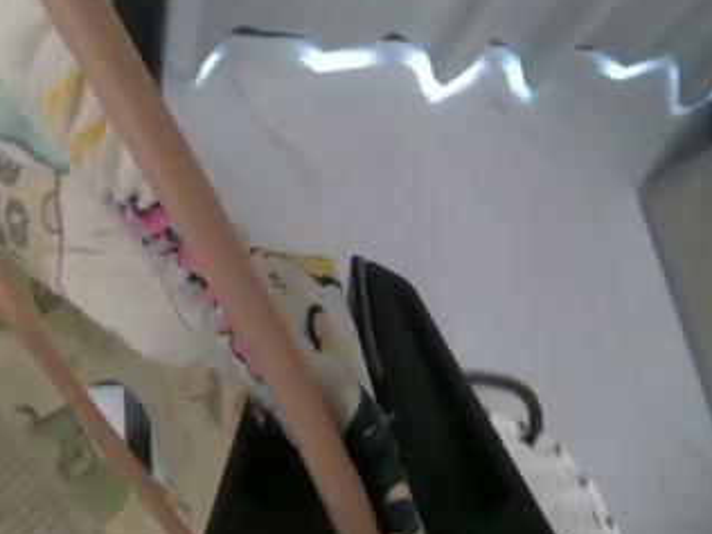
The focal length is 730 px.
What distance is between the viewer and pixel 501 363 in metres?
1.242

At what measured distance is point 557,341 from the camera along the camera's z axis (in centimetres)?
128.7

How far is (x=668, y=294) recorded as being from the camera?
54.82 inches

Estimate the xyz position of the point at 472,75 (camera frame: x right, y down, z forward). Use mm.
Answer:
(216, -364, 1441)

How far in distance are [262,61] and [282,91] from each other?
2.58 inches

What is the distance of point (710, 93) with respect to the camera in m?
1.600

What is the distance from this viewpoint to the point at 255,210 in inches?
47.55

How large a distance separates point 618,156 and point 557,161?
5.50 inches

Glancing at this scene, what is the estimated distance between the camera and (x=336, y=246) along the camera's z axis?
1236mm

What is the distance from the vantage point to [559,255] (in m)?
1.352

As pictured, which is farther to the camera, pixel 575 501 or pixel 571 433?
pixel 571 433

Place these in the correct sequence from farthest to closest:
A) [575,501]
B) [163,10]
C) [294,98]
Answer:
[294,98], [163,10], [575,501]

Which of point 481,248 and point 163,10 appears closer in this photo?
point 163,10

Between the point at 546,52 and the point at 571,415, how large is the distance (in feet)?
2.207

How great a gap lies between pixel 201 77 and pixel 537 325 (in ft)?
2.359

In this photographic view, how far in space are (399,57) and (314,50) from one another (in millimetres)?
167

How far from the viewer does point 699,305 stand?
1.347 metres

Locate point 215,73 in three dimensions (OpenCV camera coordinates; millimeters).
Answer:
(-249, -337, 1269)

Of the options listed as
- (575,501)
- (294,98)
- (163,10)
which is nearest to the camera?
(575,501)

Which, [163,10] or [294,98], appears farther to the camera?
[294,98]

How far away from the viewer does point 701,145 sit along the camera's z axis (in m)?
1.560

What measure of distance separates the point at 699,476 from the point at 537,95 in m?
0.753

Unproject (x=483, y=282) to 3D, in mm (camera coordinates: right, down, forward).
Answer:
(214, 29, 1287)
